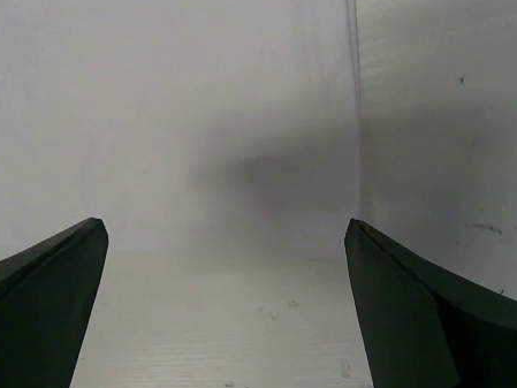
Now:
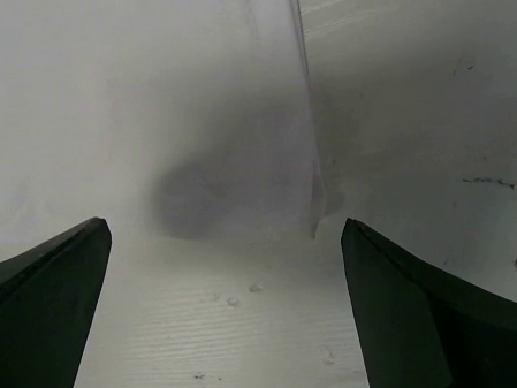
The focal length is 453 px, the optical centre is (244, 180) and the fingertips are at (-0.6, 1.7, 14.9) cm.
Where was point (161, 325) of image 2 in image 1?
[205, 333]
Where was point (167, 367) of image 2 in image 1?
[202, 375]
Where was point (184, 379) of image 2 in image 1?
[215, 387]
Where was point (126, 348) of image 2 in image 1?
[169, 355]
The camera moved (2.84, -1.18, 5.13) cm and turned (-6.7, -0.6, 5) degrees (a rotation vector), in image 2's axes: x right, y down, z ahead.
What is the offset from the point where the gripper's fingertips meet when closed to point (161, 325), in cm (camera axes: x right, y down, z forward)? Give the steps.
Match in image 1: (205, 333)
Lens distortion: small
Corrected for the turn = (205, 333) rotated by (6.7, 0.6, -5) degrees = (222, 278)
Shift in x = 222 - 161 = 61 px
Pixels from centre = 222 - 244 = -22 px
Depth = (focal length × move right - pixels from centre × move ahead) / shift = (453 × 2.84 - (-22) × 5.13) / 61 = (1286.52 - (-112.86)) / 61 = 1399.38 / 61 = 22.9 cm
Right of the camera = (x - centre x) × depth / focal length = (161 - 244) × 22.9 / 453 = -4.2 cm
Down from the camera = (y - centre y) × depth / focal length = (325 - 180) × 22.9 / 453 = 7.3 cm
Offset = (right, down, depth) - fingertips = (-4.2, 7.3, 22.9) - (-0.6, 1.7, 14.9) = (-3.6, 5.6, 8.0) cm
Between the fingers? no
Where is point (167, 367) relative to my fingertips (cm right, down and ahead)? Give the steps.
Match in image 1: (202, 375)
Lens distortion: small
Corrected for the turn = (202, 375) rotated by (6.7, 0.6, -5) degrees = (223, 317)
Shift in x = 223 - 167 = 56 px
Pixels from centre = 223 - 244 = -21 px
Depth = (focal length × move right - pixels from centre × move ahead) / shift = (453 × 2.84 - (-21) × 5.13) / 56 = (1286.52 - (-107.73)) / 56 = 1394.25 / 56 = 24.9 cm
Right of the camera = (x - centre x) × depth / focal length = (167 - 244) × 24.9 / 453 = -4.2 cm
Down from the camera = (y - centre y) × depth / focal length = (367 - 180) × 24.9 / 453 = 10.3 cm
Offset = (right, down, depth) - fingertips = (-4.2, 10.3, 24.9) - (-0.6, 1.7, 14.9) = (-3.6, 8.6, 10.0) cm
Between the fingers? no
